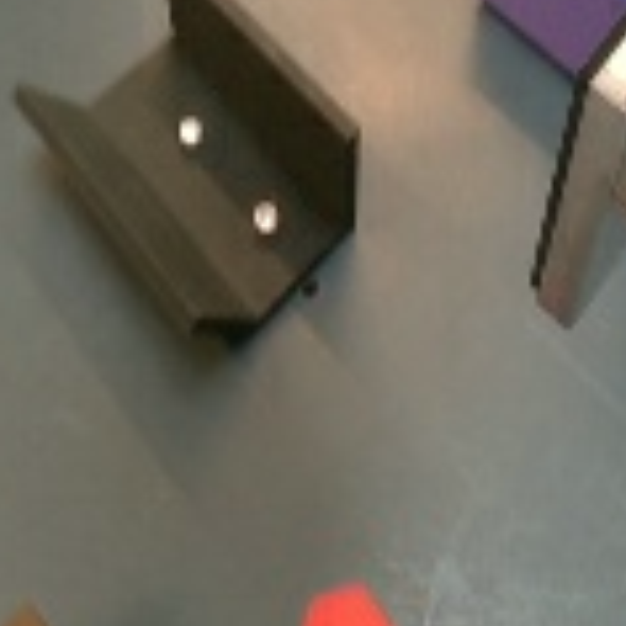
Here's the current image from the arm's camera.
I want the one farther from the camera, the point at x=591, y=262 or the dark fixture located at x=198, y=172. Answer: dark fixture located at x=198, y=172
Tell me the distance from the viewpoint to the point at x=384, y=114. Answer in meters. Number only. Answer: 0.38
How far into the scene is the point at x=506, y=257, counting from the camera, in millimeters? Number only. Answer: 351
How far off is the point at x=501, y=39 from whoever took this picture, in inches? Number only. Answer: 16
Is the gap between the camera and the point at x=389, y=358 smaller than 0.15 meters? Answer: No.
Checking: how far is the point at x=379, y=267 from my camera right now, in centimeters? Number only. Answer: 35
